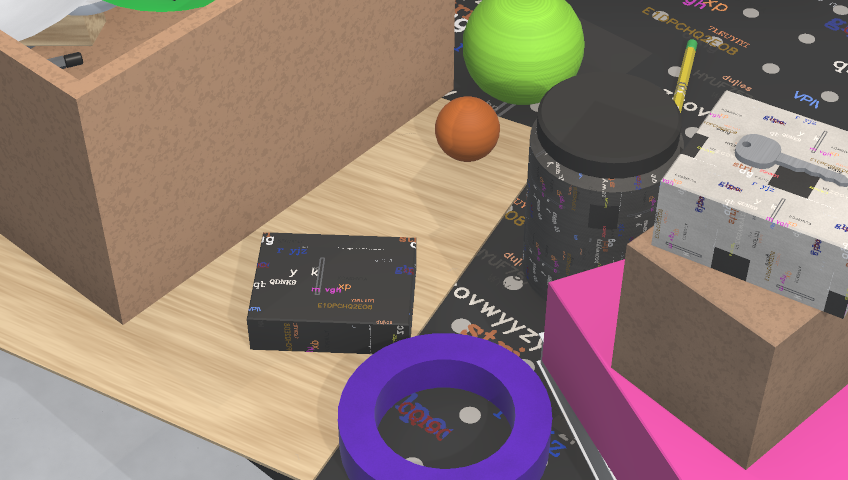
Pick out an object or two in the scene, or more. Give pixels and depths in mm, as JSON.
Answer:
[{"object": "jar", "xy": [594, 172], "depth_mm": 811}, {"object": "box", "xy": [332, 293], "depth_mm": 864}]

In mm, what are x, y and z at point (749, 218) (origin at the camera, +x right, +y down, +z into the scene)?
(140, -9, 641)

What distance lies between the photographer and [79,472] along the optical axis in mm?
1630

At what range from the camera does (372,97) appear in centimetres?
97.3

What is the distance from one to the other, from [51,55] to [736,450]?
1.974 ft

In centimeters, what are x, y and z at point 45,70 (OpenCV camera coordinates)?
(-19.9, -8.9, 78.3)

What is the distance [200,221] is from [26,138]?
0.116 m

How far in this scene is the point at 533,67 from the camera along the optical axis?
38.83 inches

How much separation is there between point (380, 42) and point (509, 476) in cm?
31.3

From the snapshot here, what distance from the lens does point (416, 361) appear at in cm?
83.1

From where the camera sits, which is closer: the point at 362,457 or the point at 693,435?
the point at 693,435

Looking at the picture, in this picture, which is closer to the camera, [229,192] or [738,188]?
[738,188]

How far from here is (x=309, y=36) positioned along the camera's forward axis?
89.1 centimetres

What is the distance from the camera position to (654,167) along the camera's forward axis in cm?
81.6

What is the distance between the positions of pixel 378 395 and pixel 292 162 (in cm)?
19.2

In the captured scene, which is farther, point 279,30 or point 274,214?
point 274,214

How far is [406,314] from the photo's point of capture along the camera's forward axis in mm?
852

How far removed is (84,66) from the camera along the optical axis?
3.477 feet
